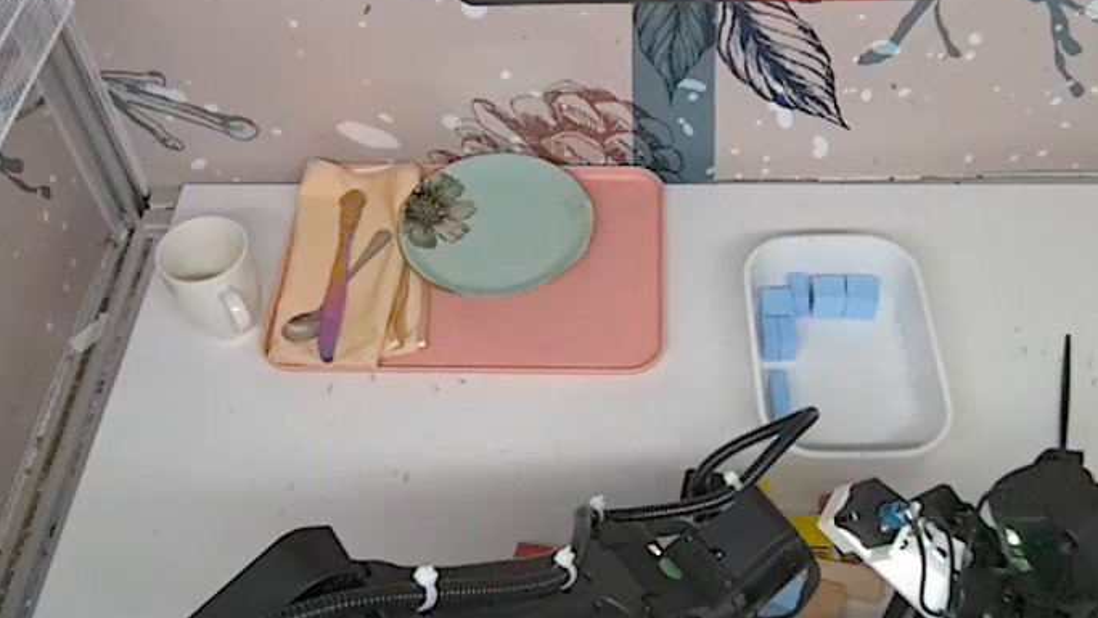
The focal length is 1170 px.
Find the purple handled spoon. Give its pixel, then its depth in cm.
(330, 324), 110.6 cm
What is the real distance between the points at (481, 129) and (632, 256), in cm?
21.4
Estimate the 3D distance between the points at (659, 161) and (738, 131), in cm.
9.0
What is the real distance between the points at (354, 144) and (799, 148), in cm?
47.0
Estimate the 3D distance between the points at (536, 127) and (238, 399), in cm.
40.2
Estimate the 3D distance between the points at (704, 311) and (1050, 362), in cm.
32.4
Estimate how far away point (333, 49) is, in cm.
114.1
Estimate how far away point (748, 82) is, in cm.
118.4
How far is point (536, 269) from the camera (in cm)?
113.6
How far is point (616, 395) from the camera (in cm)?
105.9
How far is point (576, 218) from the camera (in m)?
1.180
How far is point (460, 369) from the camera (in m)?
1.080
